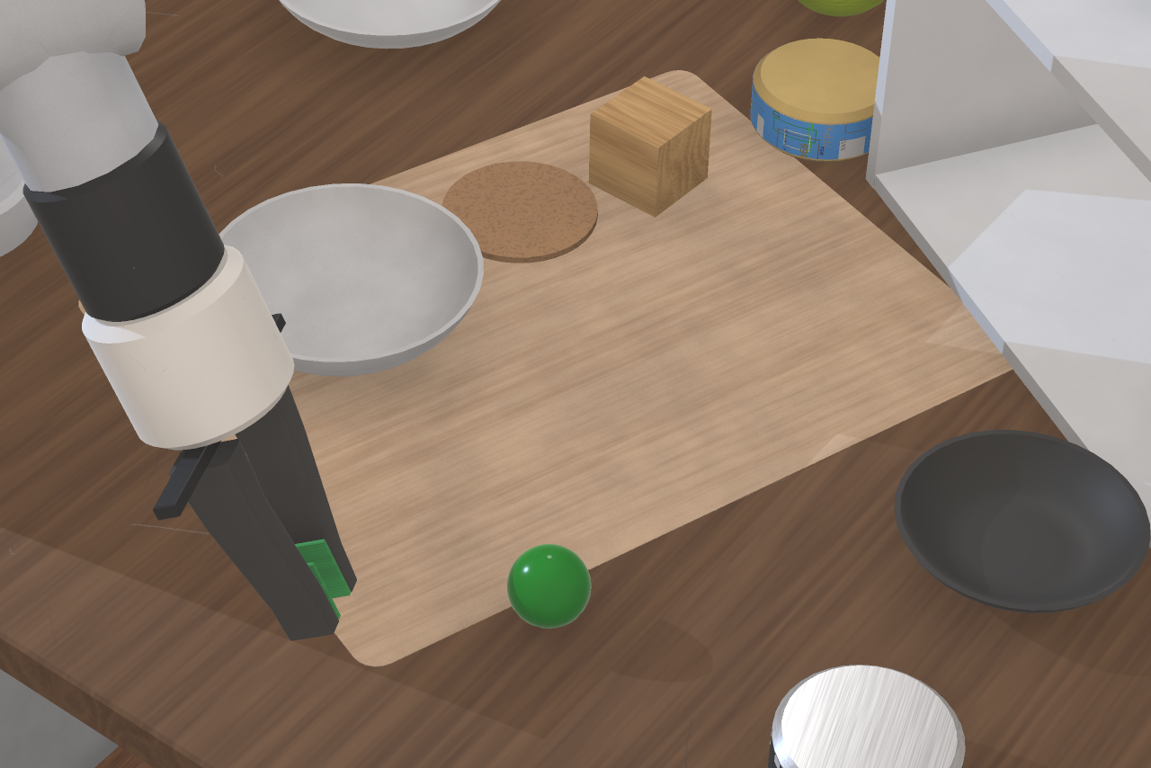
(1) Which of the ball or the coaster is the shorter distance from the camera?
Solution: The ball
(2) 0.1 ft: is the can at (816, 99) wider than that? (Y/N)
Solution: Y
(3) Please tell me the depth of the can at (816, 99) as seen from the camera. Answer in feet.
Solution: 4.7 ft
(4) What's the 3D distance the coaster at (523, 210) to the can at (816, 99), in feet?
Solution: 0.6 ft
(5) Say how far the bowl at (359, 273) is from the ball at (548, 585). Answer in feet.
Solution: 0.9 ft
